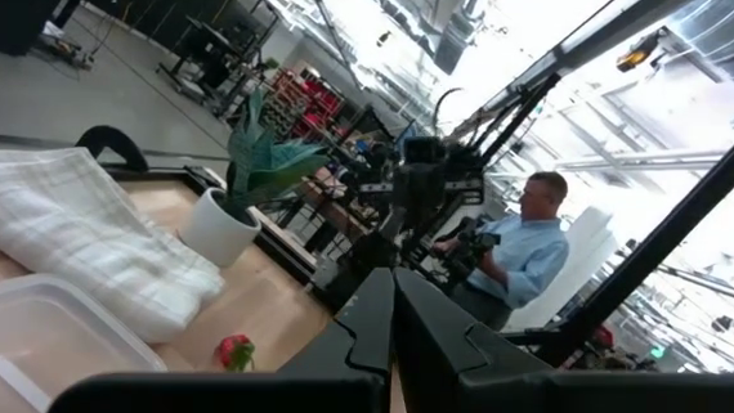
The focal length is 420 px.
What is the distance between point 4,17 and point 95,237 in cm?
348.7

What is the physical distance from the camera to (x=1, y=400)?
0.831 feet

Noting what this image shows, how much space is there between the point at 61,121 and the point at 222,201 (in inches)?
111.04

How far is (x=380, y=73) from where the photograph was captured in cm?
500.7

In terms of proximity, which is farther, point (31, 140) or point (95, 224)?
point (31, 140)

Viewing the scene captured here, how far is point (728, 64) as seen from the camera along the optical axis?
2.13 metres

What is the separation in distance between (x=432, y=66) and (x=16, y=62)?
3.88 meters

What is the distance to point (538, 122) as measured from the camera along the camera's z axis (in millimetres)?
4571

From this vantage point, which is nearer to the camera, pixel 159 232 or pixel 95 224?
pixel 95 224

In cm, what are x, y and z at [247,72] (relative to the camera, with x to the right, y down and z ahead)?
(-148.2, -165.9, 518.0)

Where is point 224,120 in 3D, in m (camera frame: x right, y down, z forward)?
(-1.880, -1.135, 5.488)

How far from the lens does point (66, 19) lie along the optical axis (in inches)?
161.51

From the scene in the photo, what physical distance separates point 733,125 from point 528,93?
1.84m

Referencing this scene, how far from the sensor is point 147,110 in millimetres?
4293

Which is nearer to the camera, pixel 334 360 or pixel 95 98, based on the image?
pixel 334 360

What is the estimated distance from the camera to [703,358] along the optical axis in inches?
135.26

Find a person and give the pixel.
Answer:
(527, 245)

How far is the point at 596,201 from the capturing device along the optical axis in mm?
4334
